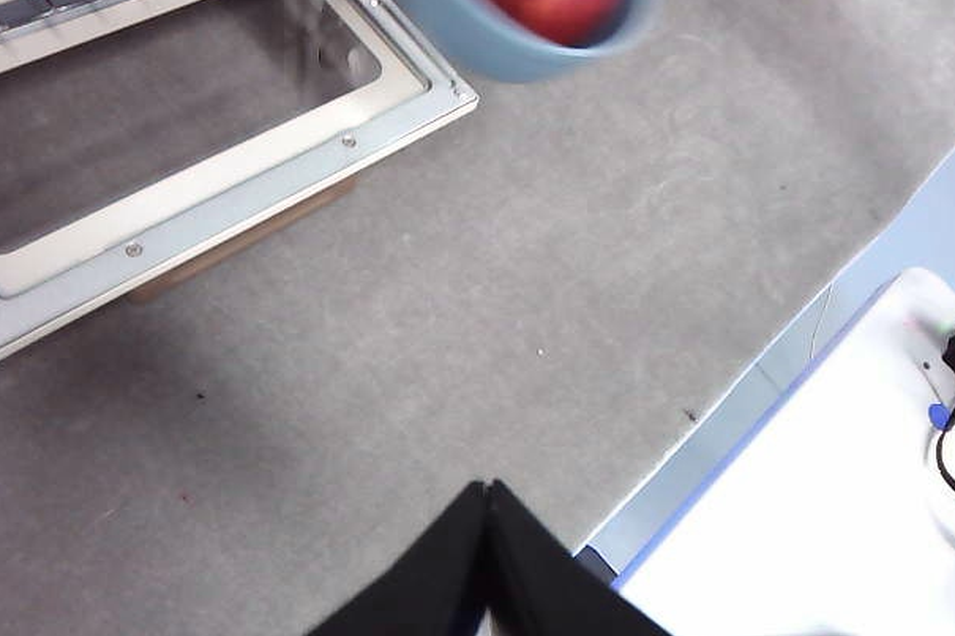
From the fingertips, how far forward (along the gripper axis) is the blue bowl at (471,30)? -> Roughly 8.1 inches.
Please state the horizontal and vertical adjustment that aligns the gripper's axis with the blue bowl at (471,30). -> 0.3 inches to the left / 3.7 inches up.
